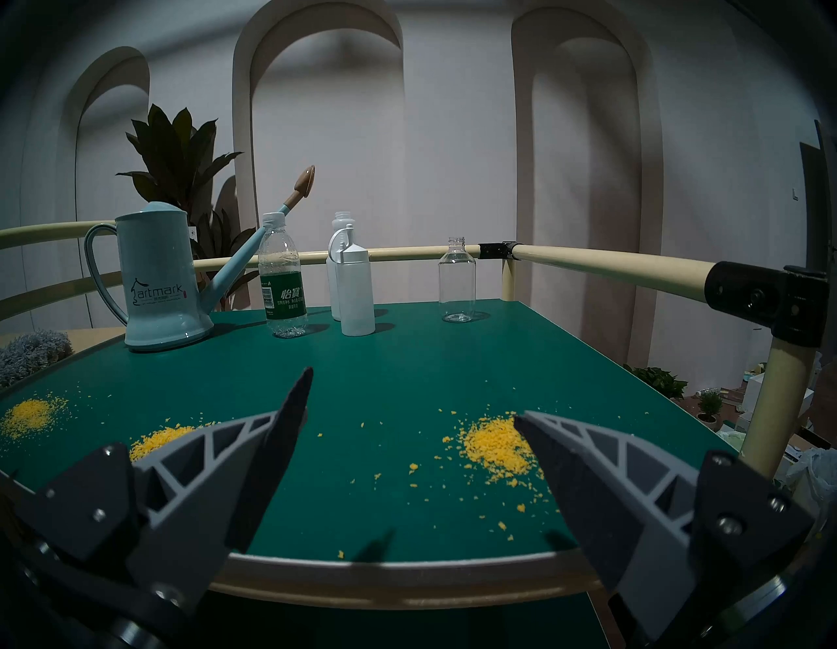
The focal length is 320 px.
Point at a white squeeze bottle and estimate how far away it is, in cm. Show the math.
Pixel: (350, 257)
Edge pixels: (336, 283), (371, 277)
Apparent size = √((371 − 336)² + (283 − 277)²) = 36 px
Actual size ≈ 5.0 cm
Depth = focal length × actual size / apparent size = 320 × 5.0 / 36 = 44.4 cm
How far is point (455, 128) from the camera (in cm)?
135.6
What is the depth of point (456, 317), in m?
0.526
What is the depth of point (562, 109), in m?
1.498
